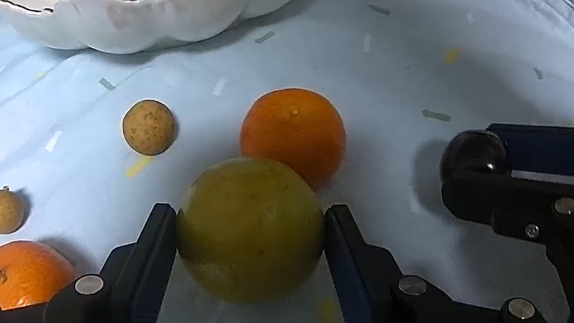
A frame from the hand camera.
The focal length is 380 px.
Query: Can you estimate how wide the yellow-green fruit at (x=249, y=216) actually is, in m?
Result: My estimate is 0.043 metres.
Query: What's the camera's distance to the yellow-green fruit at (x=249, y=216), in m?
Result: It's roughly 0.101 metres from the lens.
